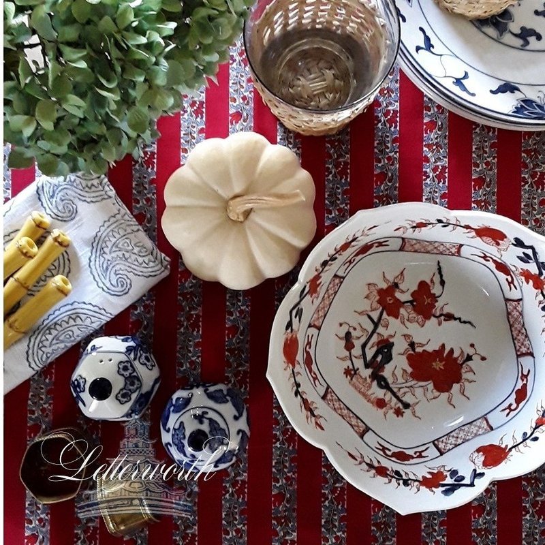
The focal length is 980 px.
Query: How much is the width of the yellow bamboo utensil handle at 35,308 (centimetres)?
Result: 1.4
Query: Compared to 3.8 centimetres, is the blue and white pepper shaker at 205,427 wider? Return a boolean.
Result: True
Query: Could a parallel gripper set to 4 centimetres close around the white ceramic pumpkin at 239,210? Return a boolean.
Result: False
Query: To pick up the gold metal object at 46,469, how wide is it across (centimetres)?
Result: 4.7
Query: From this vantage point, how far off is the blue and white pepper shaker at 205,427 (centimetres)?
Result: 65.8
Query: Using depth, how far is the yellow bamboo utensil handle at 35,308 from the white block print napkin at 86,264 (centimetres)?
Result: 4.9
Query: Please determine how far apart the gold metal object at 46,469 and the blue and white pepper shaker at 205,427 are. Measure in centimetres.
Result: 12.3
